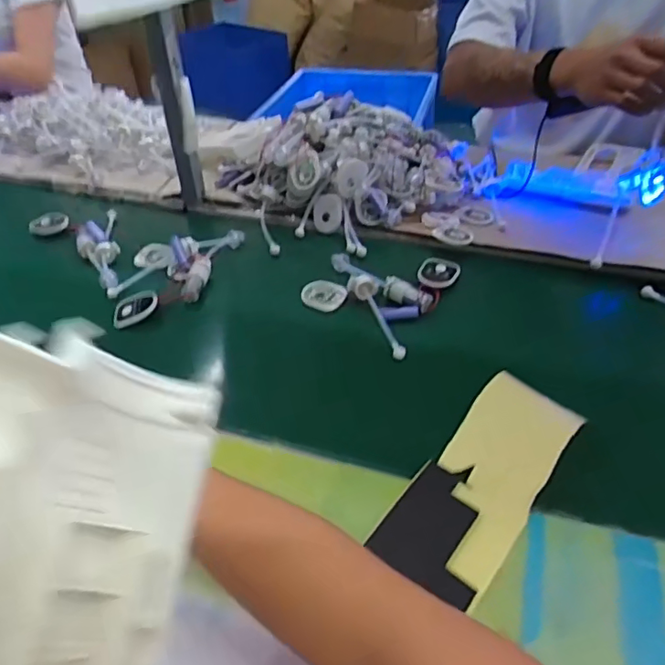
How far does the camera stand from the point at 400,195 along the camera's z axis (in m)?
0.893

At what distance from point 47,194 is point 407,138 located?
0.681 meters

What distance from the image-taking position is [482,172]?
3.549ft

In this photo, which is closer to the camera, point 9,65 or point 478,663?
point 478,663

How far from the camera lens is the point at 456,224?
2.895ft

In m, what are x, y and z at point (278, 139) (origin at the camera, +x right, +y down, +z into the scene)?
(-0.089, -0.316, 0.909)

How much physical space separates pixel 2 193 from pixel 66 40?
2.111 feet

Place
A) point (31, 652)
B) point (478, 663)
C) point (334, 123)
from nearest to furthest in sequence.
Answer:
point (31, 652) < point (478, 663) < point (334, 123)

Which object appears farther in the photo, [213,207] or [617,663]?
[213,207]

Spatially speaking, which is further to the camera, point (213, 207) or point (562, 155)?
point (562, 155)

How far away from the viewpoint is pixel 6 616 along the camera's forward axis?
0.541 ft

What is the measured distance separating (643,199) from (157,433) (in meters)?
0.825

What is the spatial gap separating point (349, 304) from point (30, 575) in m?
0.615

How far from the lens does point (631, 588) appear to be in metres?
0.426

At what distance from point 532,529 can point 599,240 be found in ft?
1.792

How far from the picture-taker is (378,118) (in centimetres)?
100.3

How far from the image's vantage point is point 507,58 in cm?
95.9

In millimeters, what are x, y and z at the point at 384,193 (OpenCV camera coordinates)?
(82, -222, 884)

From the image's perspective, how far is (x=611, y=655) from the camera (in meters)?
0.396

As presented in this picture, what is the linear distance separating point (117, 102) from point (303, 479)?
100.5 cm

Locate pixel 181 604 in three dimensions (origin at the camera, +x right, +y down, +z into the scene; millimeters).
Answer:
(-111, 200, 408)

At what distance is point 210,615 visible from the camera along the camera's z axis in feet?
1.348

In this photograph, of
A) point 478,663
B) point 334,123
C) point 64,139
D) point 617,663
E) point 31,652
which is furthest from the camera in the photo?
point 64,139
